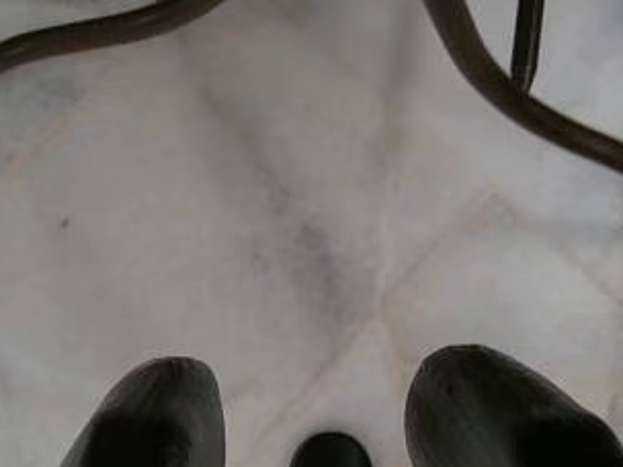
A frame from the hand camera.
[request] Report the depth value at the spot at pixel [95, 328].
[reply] 67.7 centimeters, roughly.
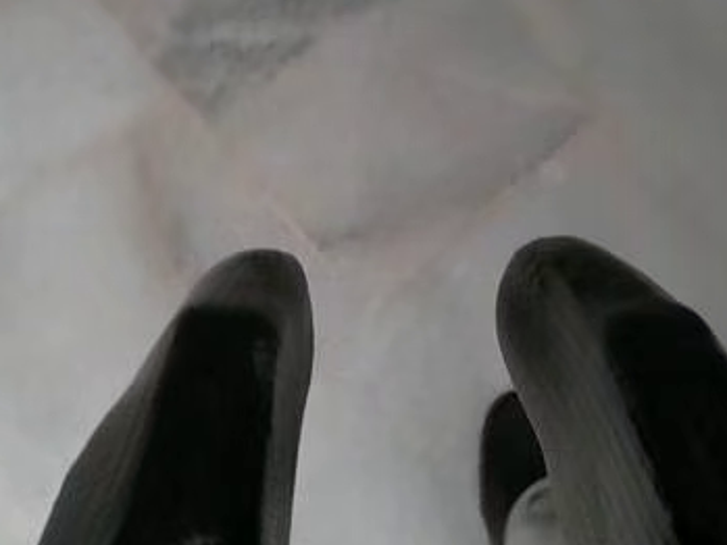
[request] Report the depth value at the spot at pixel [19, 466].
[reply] 69.4 centimeters, roughly.
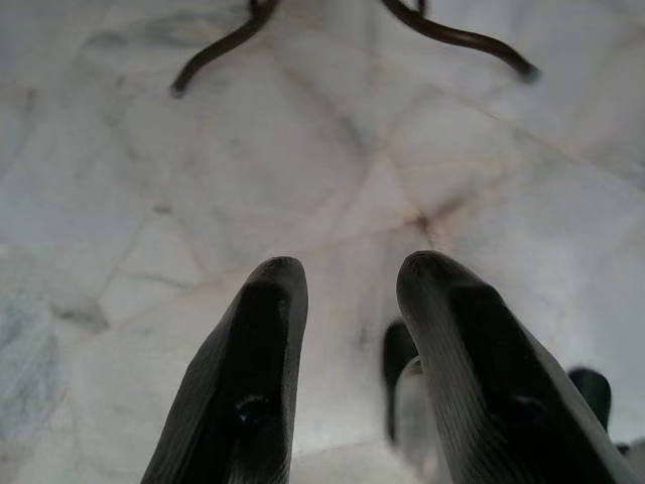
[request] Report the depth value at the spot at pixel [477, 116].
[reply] 70.3 centimeters, roughly.
